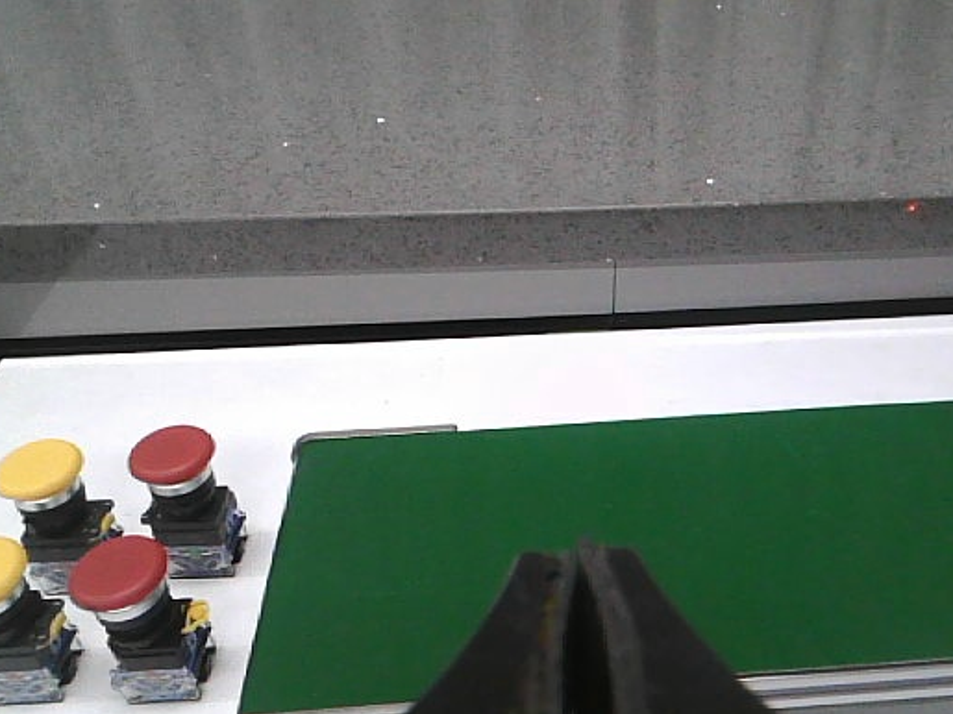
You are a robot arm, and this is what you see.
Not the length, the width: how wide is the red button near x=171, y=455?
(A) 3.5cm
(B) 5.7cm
(A)
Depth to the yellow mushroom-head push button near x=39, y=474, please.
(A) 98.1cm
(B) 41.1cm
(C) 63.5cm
(B)
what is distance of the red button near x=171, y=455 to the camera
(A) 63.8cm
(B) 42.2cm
(B)
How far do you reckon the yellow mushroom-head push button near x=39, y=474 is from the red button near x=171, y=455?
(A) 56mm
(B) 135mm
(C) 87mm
(A)
